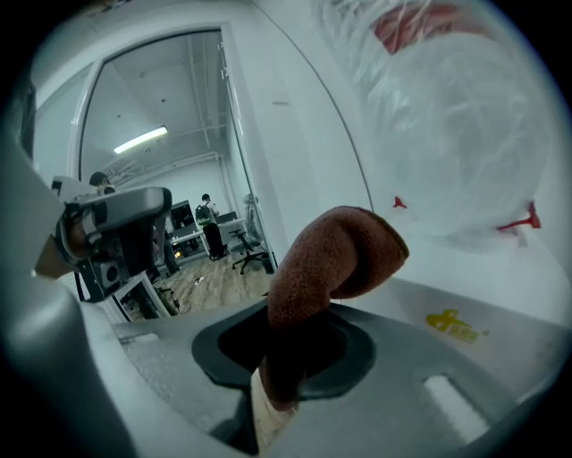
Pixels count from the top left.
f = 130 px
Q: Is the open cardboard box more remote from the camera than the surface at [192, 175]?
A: Open cardboard box not found.
